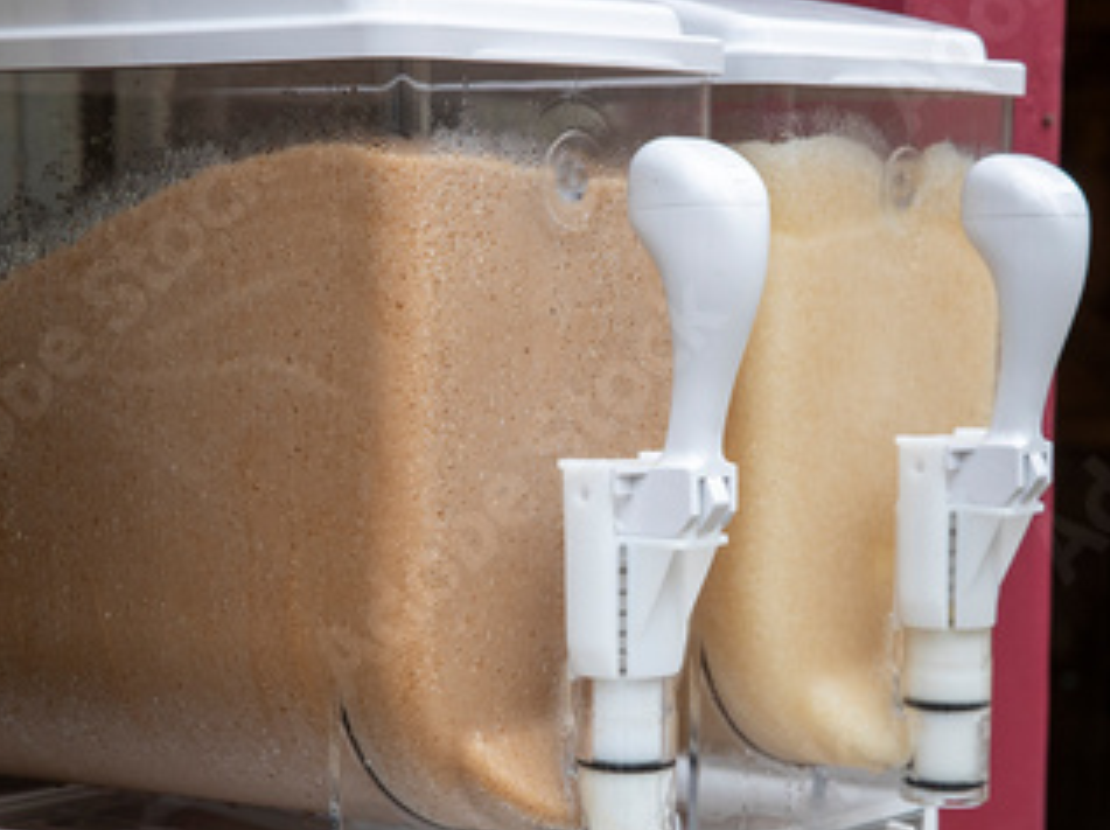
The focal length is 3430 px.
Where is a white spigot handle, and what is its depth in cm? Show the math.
Position in the image: (702, 278)
Endpoints: (695, 141), (709, 464)
Size in the image = √((709 - 695)² + (464 - 141)²) = 323 px
Physical size ≈ 10.8 cm
Distance = focal length · physical size / size in the image = 3430 · 10.8 / 323 = 114.7 cm
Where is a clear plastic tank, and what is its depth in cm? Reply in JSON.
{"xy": [288, 358], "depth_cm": 115.8}
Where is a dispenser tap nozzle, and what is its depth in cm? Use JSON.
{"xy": [660, 499], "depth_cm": 116.6}
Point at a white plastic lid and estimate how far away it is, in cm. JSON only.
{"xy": [271, 5], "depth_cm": 114.9}
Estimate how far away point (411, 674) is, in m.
1.152
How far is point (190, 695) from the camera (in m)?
1.214
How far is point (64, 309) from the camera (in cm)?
122.5
